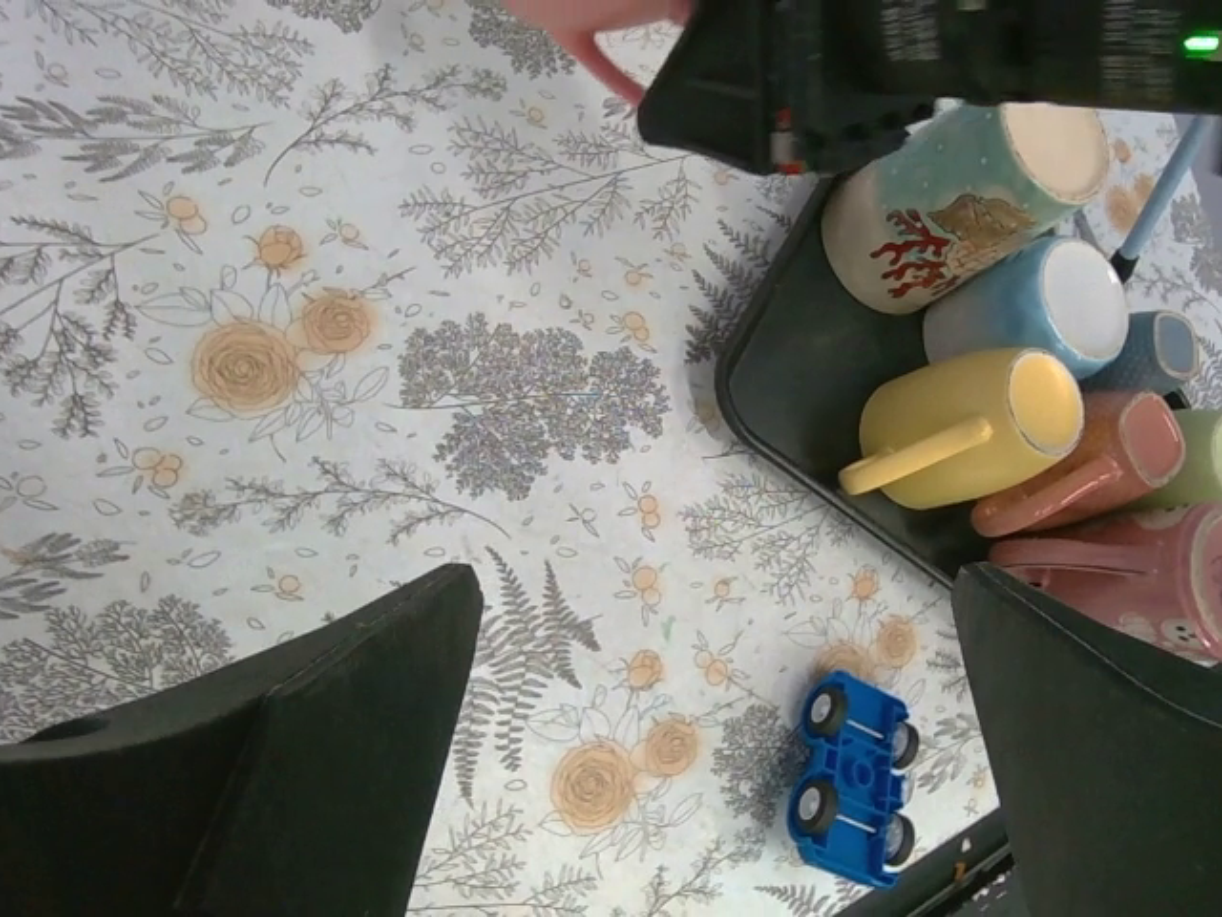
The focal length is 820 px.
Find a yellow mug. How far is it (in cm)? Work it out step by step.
Pixel: (974, 421)
Endpoints: (845, 468), (1079, 390)
Size in pixels = √((1079 − 845)² + (468 − 390)²) = 247 px
Physical size ≈ 12.6 cm
Depth = focal length × physical size ÷ size in pixels = 820 × 12.6 ÷ 247 = 41.8 cm
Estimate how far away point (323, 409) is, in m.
0.353
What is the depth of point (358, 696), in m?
0.099
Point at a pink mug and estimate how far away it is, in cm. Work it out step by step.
Pixel: (1125, 459)
Endpoints: (971, 513), (1176, 417)
Size in pixels = √((1176 − 971)² + (513 − 417)²) = 226 px
Physical size ≈ 12.2 cm
Depth = focal length × physical size ÷ size in pixels = 820 × 12.2 ÷ 226 = 44.3 cm
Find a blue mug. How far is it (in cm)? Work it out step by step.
Pixel: (1047, 304)
Endpoints: (949, 293), (1128, 314)
Size in pixels = √((1128 − 949)² + (314 − 293)²) = 180 px
Physical size ≈ 10.2 cm
Depth = focal length × physical size ÷ size in pixels = 820 × 10.2 ÷ 180 = 46.5 cm
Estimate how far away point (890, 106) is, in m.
0.260
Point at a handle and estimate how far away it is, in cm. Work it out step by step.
Pixel: (879, 469)
Endpoints: (842, 484), (991, 425)
Size in pixels = √((991 − 842)² + (484 − 425)²) = 160 px
Physical size ≈ 8.2 cm
Depth = focal length × physical size ÷ size in pixels = 820 × 8.2 ÷ 160 = 42.0 cm
